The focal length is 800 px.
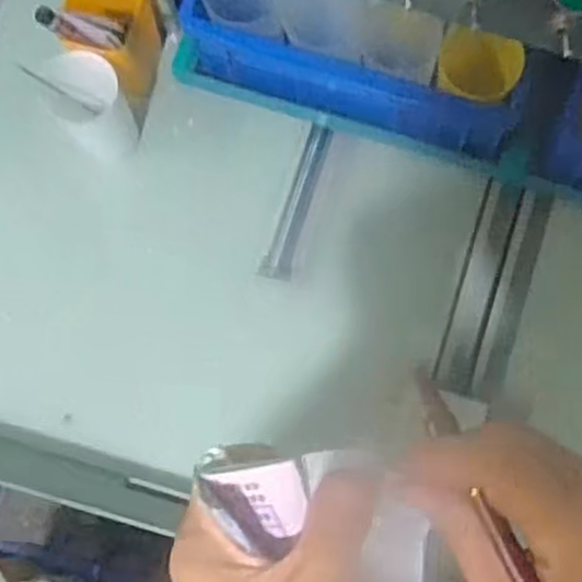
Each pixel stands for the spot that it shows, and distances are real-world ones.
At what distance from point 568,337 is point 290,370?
25.4cm

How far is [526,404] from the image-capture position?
2.226 ft

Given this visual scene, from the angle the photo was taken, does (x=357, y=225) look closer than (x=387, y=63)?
No

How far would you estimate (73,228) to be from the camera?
759 millimetres

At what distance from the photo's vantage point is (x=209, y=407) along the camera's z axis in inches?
28.82

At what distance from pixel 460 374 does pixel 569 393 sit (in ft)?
0.330

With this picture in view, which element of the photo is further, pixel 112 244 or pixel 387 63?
pixel 112 244

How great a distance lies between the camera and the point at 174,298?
0.742 m

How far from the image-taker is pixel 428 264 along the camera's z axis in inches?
28.06

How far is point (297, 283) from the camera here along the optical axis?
736mm

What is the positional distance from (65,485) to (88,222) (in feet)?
0.776

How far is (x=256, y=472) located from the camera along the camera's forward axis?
11.35 inches

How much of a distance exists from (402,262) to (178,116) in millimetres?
248

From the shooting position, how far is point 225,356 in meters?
0.737

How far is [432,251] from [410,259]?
0.022 m

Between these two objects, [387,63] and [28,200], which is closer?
[387,63]

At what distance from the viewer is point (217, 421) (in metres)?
0.730

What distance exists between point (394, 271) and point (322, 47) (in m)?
0.205

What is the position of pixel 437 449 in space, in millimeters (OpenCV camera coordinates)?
(51, 55, 272)

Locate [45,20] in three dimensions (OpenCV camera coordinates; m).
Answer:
(-0.193, -0.215, 0.660)

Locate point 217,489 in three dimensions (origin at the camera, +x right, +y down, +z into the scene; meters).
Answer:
(-0.026, 0.072, 0.291)
